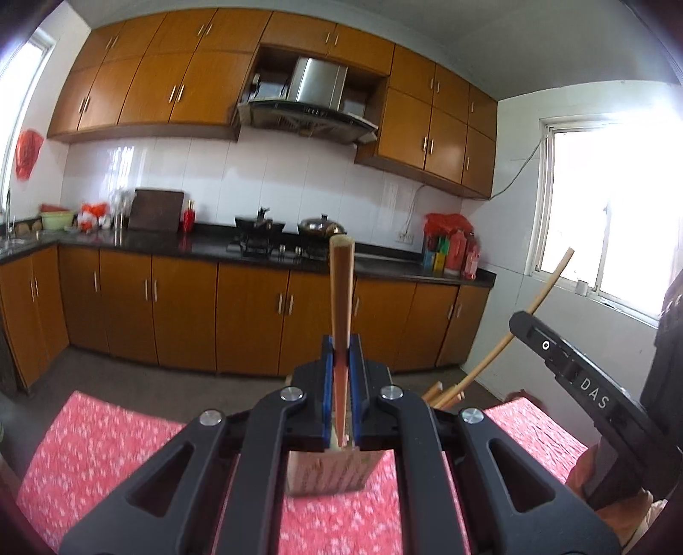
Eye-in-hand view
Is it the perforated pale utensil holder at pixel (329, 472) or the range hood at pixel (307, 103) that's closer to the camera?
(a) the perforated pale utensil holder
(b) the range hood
(a) the perforated pale utensil holder
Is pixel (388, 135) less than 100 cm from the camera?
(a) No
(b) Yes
(a) No
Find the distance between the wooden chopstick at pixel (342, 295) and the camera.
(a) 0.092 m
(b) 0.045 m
(a) 0.092 m
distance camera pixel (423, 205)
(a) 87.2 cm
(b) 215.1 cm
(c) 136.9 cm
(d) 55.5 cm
(b) 215.1 cm
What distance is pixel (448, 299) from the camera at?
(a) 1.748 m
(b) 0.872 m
(a) 1.748 m
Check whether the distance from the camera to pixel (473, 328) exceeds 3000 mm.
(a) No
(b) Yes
(a) No
